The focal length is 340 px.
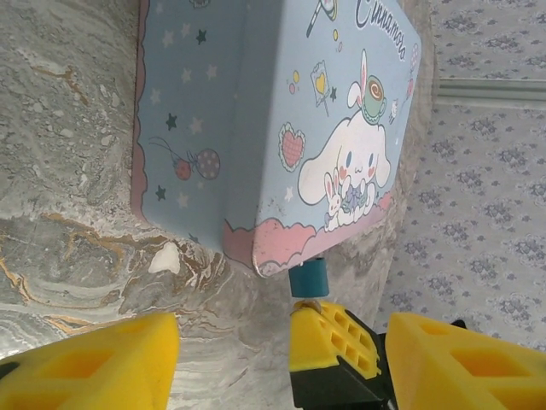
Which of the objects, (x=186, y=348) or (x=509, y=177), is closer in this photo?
(x=186, y=348)

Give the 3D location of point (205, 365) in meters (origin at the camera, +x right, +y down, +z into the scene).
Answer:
(-0.050, 0.112, 0.233)

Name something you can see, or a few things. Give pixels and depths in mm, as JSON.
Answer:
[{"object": "tin", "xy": [281, 128], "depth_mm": 112}]

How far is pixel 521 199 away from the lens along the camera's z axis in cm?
64.9

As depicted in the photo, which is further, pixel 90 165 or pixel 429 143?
pixel 429 143

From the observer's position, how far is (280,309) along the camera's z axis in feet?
1.020

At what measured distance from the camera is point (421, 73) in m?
0.541

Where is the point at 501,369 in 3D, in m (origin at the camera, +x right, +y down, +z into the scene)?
(0.045, 0.033, 0.067)

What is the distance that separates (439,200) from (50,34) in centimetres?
74.6

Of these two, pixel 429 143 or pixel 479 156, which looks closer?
pixel 479 156

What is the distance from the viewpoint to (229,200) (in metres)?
0.118

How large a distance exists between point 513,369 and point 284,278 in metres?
0.245

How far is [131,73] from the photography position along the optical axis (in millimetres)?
142

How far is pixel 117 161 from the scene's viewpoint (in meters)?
0.146

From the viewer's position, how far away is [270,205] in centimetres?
11.6

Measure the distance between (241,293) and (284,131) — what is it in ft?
0.545

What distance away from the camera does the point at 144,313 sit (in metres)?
0.177

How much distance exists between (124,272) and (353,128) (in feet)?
0.431
